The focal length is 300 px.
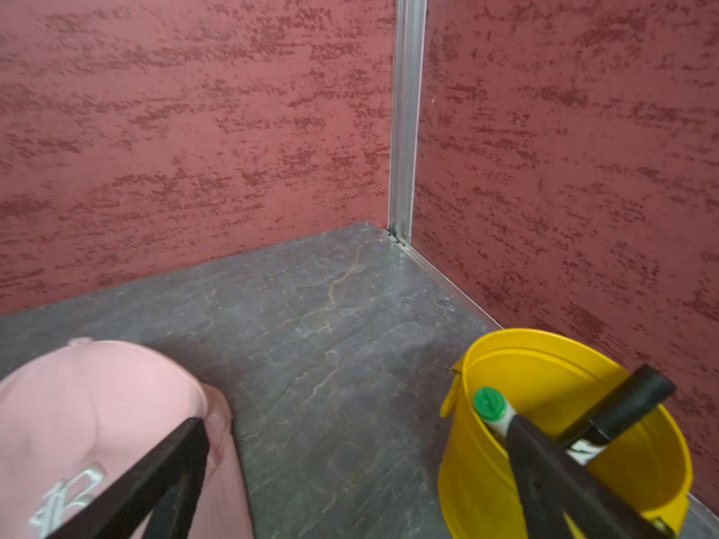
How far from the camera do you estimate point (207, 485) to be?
211mm

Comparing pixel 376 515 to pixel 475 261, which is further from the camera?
pixel 475 261

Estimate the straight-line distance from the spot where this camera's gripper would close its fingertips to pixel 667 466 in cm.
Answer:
14.8

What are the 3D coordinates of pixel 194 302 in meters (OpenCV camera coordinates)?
(-0.219, 0.041, 0.399)

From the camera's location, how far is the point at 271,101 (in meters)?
0.41

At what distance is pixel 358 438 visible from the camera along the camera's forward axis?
25.8 centimetres

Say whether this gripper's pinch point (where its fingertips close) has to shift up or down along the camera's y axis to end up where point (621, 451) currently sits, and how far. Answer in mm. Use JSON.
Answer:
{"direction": "down", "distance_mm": 41}

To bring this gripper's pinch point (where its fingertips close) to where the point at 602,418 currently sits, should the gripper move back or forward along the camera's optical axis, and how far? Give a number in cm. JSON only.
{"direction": "forward", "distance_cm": 6.0}

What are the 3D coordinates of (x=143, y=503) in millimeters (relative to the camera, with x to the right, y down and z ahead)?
(-46, 46, 64)

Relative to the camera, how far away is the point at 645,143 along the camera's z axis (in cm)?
23.5

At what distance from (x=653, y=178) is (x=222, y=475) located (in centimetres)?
38.6

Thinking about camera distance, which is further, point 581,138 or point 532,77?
point 532,77

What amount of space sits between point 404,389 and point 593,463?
14.7cm

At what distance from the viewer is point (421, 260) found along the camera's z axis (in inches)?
22.09

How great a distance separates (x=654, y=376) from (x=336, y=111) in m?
0.44

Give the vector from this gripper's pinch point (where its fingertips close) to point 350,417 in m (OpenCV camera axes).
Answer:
(-0.007, 0.075, 0.176)

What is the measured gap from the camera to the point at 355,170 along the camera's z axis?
0.51 meters

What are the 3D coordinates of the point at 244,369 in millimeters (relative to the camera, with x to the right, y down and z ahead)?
(-121, 97, 315)

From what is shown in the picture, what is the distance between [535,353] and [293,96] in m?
0.41

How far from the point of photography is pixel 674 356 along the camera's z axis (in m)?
0.25

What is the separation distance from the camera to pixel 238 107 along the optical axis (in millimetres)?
394

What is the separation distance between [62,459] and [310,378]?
18.1 cm

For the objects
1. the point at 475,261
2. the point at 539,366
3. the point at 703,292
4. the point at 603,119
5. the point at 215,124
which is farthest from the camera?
the point at 475,261

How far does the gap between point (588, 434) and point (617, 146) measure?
219mm

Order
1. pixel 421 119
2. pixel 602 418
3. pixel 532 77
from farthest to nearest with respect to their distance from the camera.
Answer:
pixel 421 119, pixel 532 77, pixel 602 418

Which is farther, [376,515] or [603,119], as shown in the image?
[603,119]

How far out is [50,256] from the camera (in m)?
0.39
